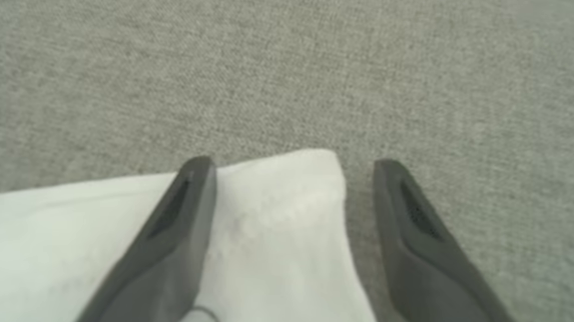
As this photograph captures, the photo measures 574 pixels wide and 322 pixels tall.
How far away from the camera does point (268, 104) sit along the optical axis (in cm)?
13.7

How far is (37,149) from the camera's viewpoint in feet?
0.428

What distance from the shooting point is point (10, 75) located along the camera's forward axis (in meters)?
0.144

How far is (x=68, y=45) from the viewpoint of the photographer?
148 mm

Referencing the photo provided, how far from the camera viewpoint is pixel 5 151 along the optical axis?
0.130 m
